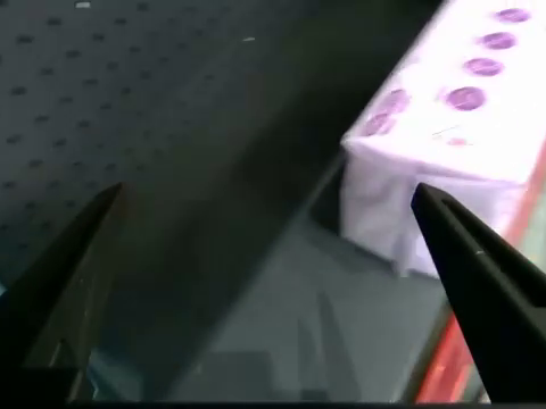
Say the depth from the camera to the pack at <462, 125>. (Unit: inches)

The range from the camera to the pack at <462, 125> is 8.4 in.

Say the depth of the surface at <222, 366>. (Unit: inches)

The range from the camera to the surface at <222, 366> is 9.9 in.

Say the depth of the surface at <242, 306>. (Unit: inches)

The range from the camera to the surface at <242, 306> is 11.0 in.

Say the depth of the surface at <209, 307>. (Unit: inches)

The range from the camera to the surface at <209, 307> is 11.1 in.

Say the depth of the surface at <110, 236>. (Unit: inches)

The range from the camera to the surface at <110, 236> is 4.2 in.

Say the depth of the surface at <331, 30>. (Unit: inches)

The range from the camera to the surface at <331, 30> is 19.3 in.

